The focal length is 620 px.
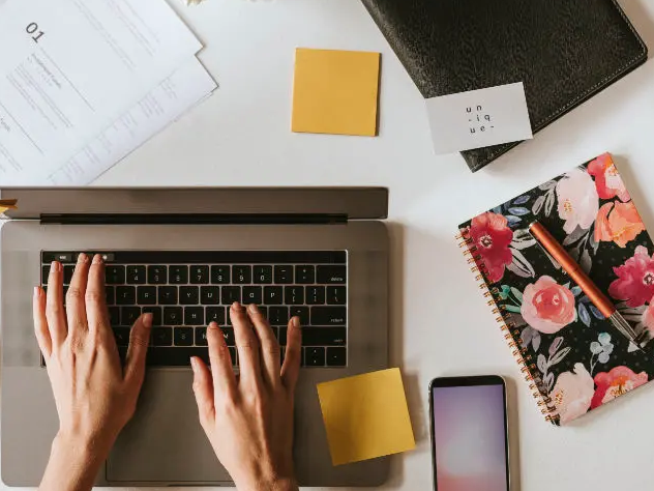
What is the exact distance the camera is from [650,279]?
2.44 feet

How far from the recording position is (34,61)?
29.6 inches

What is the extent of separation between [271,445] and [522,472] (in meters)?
0.31

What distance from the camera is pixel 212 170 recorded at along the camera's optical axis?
2.48ft

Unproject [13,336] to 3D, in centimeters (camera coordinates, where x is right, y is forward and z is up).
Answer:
(-38, 75, -11)

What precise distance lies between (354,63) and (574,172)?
11.7 inches

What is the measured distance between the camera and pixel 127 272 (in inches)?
29.2

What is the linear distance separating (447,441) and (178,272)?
381mm

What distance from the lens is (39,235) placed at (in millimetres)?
739

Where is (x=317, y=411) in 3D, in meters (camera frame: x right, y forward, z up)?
(-0.01, 0.74, -0.20)

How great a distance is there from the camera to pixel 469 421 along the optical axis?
2.46ft

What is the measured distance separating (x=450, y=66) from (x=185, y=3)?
0.32 meters

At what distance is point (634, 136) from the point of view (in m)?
0.75

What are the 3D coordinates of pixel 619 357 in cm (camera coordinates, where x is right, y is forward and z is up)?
(35, 74, -13)

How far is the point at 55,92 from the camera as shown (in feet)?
2.47

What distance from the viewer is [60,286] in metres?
0.74

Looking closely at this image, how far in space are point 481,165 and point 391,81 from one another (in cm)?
15

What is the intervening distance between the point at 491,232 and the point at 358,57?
27cm
